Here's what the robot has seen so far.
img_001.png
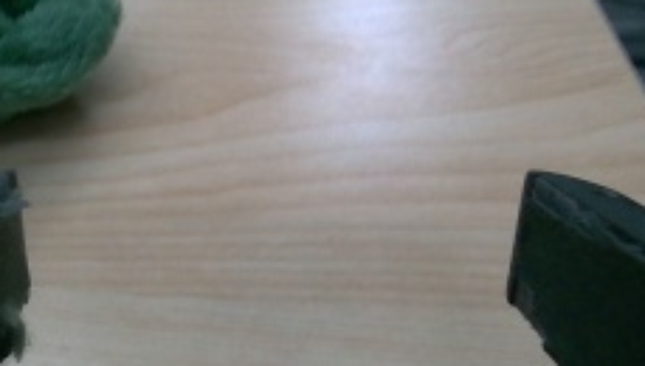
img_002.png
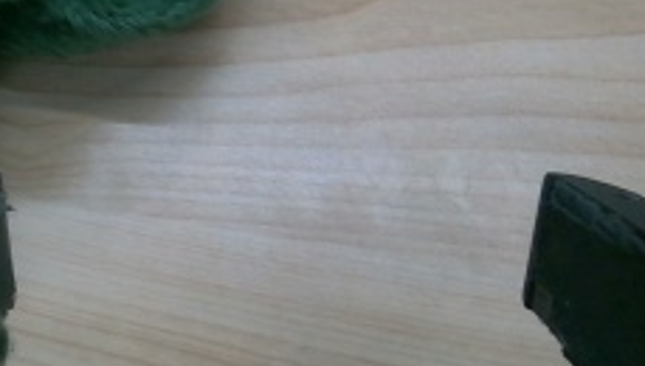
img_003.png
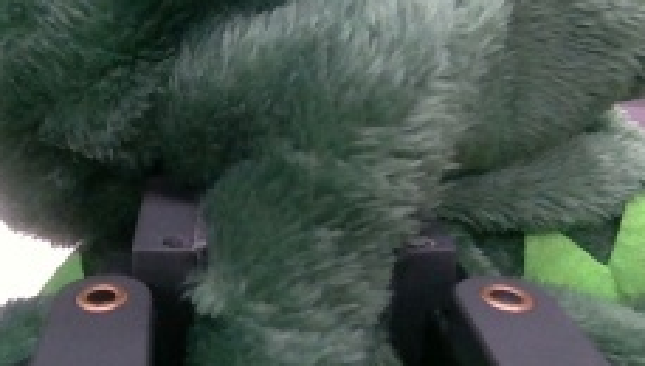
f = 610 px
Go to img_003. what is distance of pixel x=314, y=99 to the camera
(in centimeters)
7.4 centimeters or so.
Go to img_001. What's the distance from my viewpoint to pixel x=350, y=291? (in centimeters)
Looks like 14.4 centimeters.
